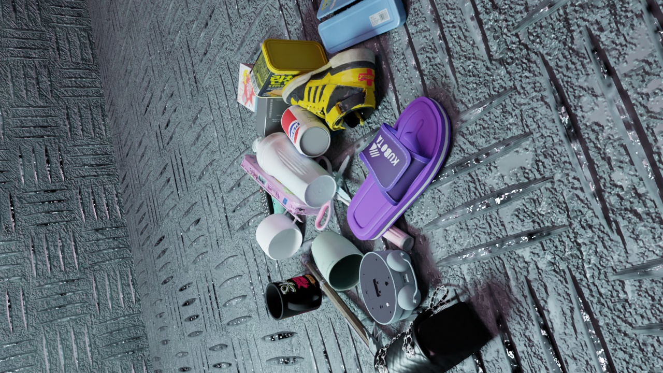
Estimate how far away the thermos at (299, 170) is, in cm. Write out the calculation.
Edge pixels: (257, 138), (329, 201)
Physical size parallel to the image plane ≈ 19.4 cm
Size in the image = sqrt((329 - 257)^2 + (201 - 138)^2) = 96 px
Focal length ≈ 480 px
Depth = focal length * physical size / size in the image = 480 * 19.4 / 96 = 97.0 cm
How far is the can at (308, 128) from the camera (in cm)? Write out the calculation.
Edge pixels: (288, 107), (323, 154)
Physical size parallel to the image plane ≈ 11.6 cm
Size in the image = sqrt((323 - 288)^2 + (154 - 107)^2) = 59 px
Depth = focal length * physical size / size in the image = 480 * 11.6 / 59 = 94.4 cm
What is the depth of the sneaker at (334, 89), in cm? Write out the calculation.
Edge pixels: (281, 91), (375, 90)
Physical size parallel to the image plane ≈ 17.4 cm
Size in the image = sqrt((375 - 281)^2 + (91 - 90)^2) = 94 px
Depth = focal length * physical size / size in the image = 480 * 17.4 / 94 = 88.9 cm
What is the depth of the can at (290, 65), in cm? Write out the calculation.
Edge pixels: (254, 91), (323, 47)
Physical size parallel to the image plane ≈ 16.3 cm
Size in the image = sqrt((323 - 254)^2 + (91 - 47)^2) = 82 px
Depth = focal length * physical size / size in the image = 480 * 16.3 / 82 = 95.4 cm
